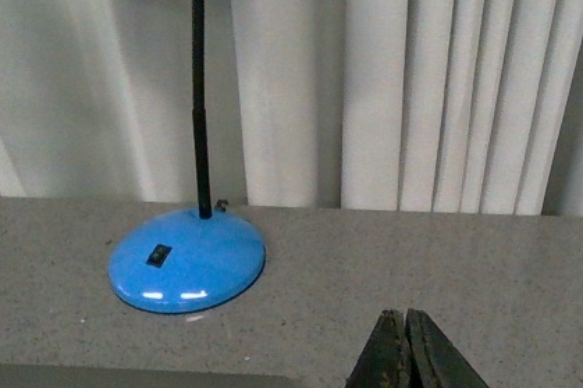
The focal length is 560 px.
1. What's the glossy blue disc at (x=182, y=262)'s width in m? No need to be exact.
About 0.14m
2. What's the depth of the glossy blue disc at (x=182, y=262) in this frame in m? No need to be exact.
About 0.47m
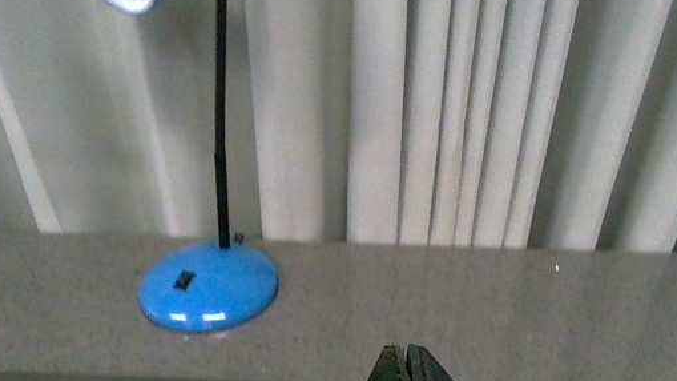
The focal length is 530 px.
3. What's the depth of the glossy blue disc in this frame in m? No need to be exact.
About 0.51m
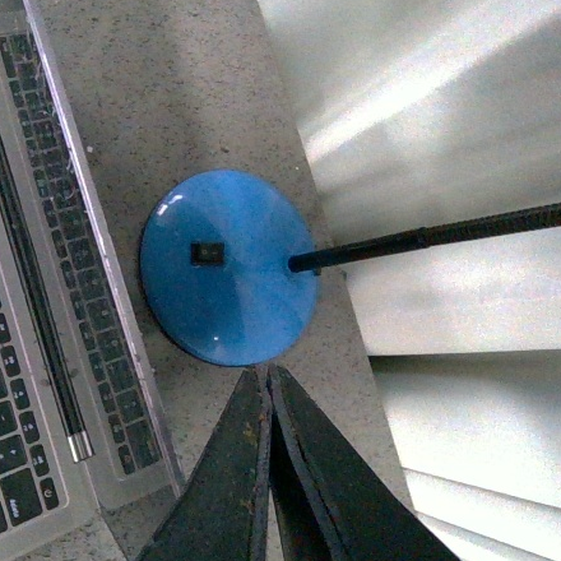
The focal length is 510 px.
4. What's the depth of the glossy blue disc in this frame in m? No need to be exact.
About 0.34m
